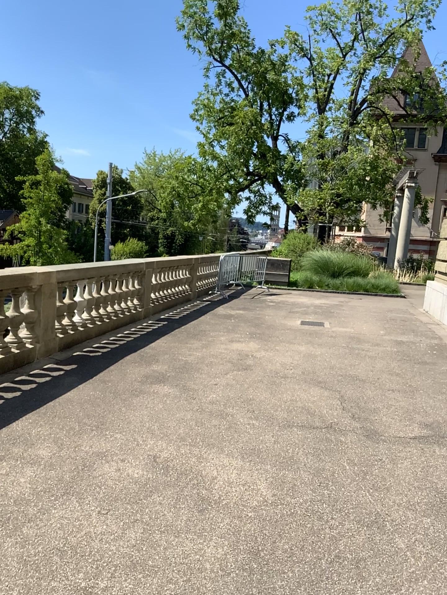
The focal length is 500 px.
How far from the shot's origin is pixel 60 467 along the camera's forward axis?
3264mm

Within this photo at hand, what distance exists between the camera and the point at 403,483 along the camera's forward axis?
10.4ft

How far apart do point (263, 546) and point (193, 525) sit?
401 mm

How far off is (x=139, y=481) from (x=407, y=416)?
7.70 feet

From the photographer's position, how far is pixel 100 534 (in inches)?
101

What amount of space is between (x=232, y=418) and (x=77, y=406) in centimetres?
134

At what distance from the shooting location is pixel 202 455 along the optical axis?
140 inches

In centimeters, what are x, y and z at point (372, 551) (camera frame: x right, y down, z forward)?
(76, 133, 253)

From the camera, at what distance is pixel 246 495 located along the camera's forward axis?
300 cm

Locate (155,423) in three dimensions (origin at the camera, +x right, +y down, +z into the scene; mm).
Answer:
(-554, 1100, 4137)

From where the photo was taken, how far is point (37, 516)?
2.75 metres

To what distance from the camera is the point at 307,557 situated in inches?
95.7

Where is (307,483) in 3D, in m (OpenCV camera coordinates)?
(0.54, 1.22, 3.15)

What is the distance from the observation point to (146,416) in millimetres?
4254

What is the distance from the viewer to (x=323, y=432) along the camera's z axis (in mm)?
3930
